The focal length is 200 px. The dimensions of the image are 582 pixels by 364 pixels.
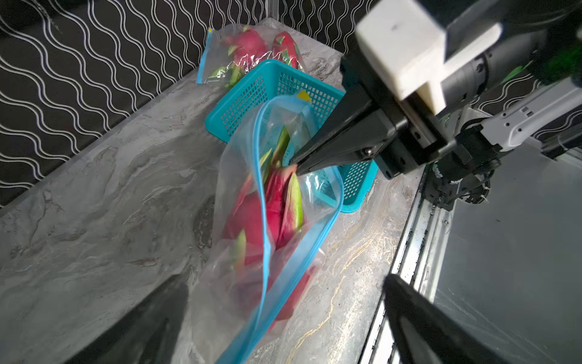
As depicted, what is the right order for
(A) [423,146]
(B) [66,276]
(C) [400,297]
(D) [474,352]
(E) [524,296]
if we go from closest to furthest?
(D) [474,352] → (C) [400,297] → (A) [423,146] → (B) [66,276] → (E) [524,296]

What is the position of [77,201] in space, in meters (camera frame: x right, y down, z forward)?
(-0.442, 0.059, 0.429)

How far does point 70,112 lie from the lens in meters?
0.456

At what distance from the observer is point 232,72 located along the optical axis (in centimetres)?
55.2

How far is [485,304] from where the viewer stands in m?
0.401

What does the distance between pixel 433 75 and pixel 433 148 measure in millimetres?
64

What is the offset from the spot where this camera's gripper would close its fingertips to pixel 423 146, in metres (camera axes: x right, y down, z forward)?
(0.098, -0.067, 0.050)

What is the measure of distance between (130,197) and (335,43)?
2.612 ft

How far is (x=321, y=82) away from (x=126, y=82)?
49.5 centimetres

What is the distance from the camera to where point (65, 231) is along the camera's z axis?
40.3 centimetres

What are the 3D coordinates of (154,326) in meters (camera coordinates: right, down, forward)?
(-0.050, 0.055, 0.077)

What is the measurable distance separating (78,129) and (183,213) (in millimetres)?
329

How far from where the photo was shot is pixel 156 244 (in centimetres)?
40.5

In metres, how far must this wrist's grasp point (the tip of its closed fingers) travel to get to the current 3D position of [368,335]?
0.386

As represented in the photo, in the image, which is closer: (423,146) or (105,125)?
(423,146)

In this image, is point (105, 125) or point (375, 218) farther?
point (105, 125)

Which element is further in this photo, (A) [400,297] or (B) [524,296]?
(B) [524,296]

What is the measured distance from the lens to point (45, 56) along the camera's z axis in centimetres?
38.5

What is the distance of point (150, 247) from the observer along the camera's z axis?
1.317ft

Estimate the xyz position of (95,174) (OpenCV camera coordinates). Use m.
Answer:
(-0.431, 0.006, 0.458)

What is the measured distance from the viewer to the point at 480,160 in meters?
0.408

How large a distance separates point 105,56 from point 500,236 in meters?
0.978

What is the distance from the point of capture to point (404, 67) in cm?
8.3

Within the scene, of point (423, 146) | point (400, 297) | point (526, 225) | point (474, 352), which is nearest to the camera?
point (474, 352)

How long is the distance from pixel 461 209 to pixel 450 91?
1.562 feet

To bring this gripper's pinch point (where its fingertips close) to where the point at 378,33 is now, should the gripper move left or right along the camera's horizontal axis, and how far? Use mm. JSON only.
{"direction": "right", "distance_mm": 38}

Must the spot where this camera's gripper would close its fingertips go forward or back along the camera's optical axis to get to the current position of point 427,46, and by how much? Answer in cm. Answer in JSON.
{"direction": "back", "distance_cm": 2.1}
